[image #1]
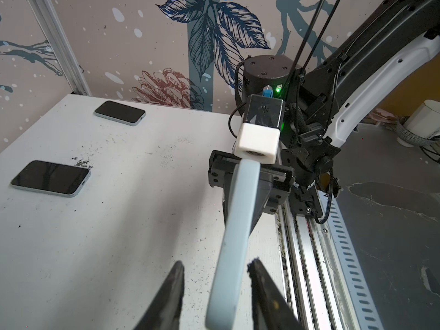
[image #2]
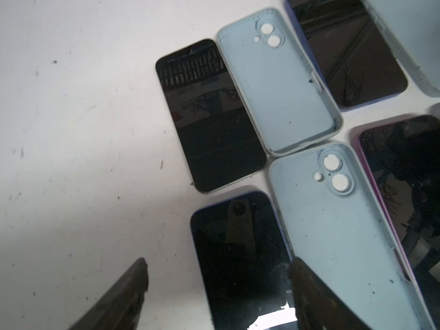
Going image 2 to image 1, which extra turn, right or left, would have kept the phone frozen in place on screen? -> left
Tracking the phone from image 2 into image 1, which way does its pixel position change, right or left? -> left
